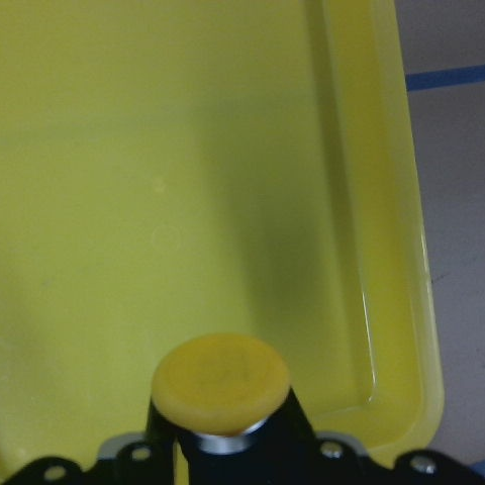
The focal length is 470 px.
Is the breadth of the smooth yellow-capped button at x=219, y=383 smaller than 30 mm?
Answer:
No
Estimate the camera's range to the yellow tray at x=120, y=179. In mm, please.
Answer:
247 mm
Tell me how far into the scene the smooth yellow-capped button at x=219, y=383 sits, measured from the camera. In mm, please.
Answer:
137 mm
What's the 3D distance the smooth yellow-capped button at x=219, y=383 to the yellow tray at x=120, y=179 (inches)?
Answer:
5.5 in
